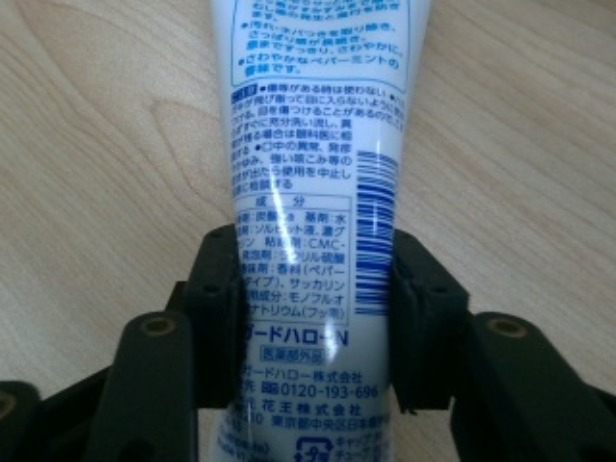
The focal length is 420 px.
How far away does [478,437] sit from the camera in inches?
2.60

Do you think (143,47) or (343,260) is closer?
(343,260)

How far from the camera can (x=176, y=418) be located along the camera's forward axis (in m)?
0.05

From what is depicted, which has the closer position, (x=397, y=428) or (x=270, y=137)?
(x=270, y=137)

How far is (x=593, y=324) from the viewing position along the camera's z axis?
0.12m

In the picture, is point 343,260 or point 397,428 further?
point 397,428

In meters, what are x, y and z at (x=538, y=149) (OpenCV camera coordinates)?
(0.063, -0.023, 0.121)

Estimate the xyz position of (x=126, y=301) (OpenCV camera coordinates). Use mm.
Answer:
(-51, 20, 114)

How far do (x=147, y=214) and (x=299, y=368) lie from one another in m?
0.07

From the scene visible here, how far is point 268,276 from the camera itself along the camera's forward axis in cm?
7.7

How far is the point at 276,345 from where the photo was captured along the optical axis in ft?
0.25

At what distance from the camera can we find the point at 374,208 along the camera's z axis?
80 mm

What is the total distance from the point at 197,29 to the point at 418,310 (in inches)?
4.00

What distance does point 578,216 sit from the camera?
120 millimetres

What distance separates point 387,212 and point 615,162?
81mm

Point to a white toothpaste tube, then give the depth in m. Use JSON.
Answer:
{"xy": [305, 145], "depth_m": 0.079}

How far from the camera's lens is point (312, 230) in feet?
0.25

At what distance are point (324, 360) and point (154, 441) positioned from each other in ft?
0.12
